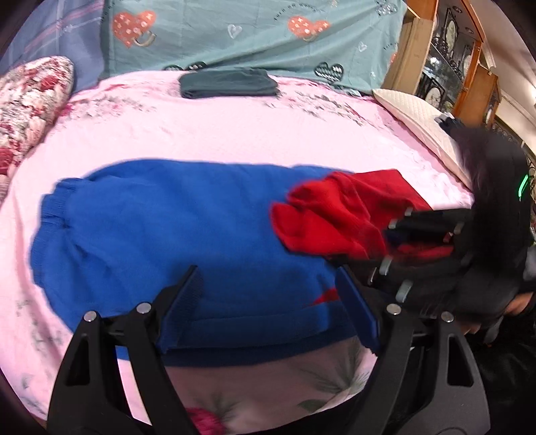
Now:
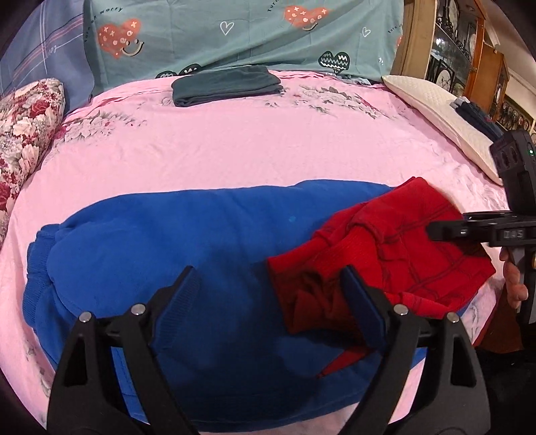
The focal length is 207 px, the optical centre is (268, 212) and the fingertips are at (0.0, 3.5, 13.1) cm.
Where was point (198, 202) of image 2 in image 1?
[211, 171]
